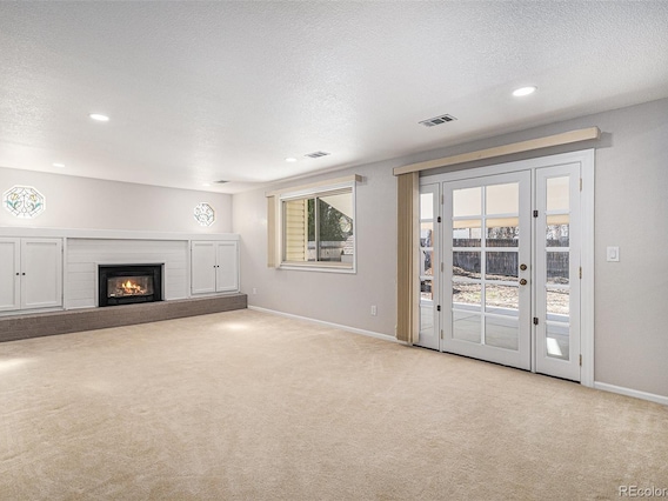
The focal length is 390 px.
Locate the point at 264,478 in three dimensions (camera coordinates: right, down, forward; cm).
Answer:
(-38, 124, 209)

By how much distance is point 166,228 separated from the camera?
7.29 m

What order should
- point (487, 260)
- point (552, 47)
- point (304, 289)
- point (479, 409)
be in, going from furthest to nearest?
point (304, 289)
point (487, 260)
point (479, 409)
point (552, 47)

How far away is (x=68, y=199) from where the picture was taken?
611cm

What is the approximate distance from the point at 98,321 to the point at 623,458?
20.6ft

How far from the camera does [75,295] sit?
5830 millimetres

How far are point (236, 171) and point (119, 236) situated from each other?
2.32 m

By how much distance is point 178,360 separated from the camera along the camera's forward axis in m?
4.20

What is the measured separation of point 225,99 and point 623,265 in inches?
143

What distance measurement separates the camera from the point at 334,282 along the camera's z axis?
596 cm

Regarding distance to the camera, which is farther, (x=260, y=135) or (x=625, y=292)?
(x=260, y=135)

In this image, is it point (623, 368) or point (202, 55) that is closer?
point (202, 55)

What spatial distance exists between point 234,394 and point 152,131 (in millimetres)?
2741

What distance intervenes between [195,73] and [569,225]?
3.48 m

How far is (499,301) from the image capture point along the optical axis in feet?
13.7

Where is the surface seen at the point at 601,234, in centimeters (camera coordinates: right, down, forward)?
(236, -14, 352)

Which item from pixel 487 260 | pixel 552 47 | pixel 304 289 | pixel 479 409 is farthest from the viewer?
pixel 304 289

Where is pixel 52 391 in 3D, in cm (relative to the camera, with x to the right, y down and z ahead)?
(-243, 121, 324)

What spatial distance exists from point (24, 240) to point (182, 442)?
469 cm

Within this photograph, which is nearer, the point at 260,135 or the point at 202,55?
the point at 202,55

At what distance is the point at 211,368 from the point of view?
3.93 metres

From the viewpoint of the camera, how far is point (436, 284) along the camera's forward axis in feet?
15.4

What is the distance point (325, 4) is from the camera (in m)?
1.94
